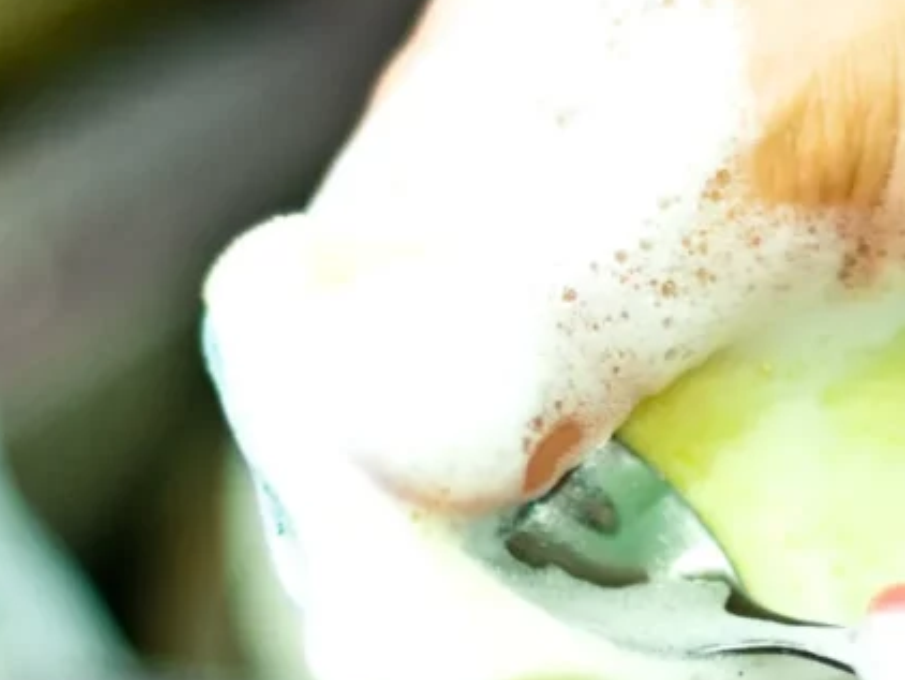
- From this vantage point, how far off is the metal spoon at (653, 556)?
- 0.447 metres
